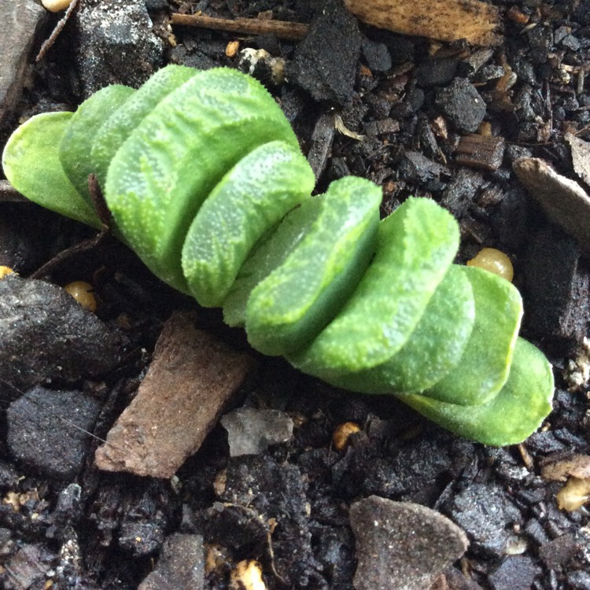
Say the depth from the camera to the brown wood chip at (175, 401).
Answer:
3.3 inches
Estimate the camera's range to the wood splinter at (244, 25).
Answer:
3.6 inches
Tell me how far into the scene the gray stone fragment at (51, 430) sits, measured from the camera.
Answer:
3.2 inches
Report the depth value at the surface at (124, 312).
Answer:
3.5 inches
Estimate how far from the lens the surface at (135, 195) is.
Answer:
2.9 inches
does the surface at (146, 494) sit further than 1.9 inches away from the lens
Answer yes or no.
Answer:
yes
